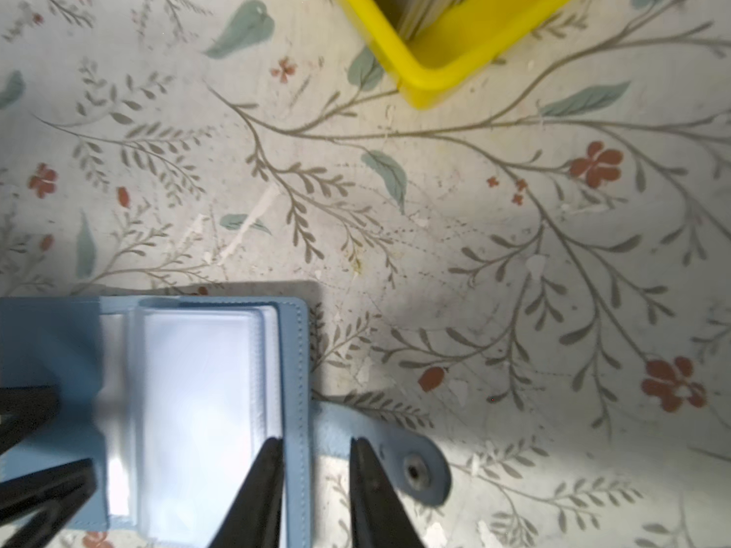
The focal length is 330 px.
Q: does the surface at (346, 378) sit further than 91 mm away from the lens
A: yes
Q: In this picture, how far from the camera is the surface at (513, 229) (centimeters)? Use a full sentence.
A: The surface at (513, 229) is at a depth of 13.2 cm.
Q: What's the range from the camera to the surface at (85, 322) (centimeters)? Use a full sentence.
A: Seen from the camera, the surface at (85, 322) lies at a depth of 12.7 cm.
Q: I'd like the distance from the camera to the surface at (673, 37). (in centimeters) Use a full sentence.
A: Measured from the camera, the surface at (673, 37) is 12.8 cm away.
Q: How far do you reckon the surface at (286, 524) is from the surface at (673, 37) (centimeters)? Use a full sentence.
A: Taking depth into account, the surface at (286, 524) and the surface at (673, 37) are 21.8 cm apart.
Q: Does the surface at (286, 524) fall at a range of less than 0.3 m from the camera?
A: yes
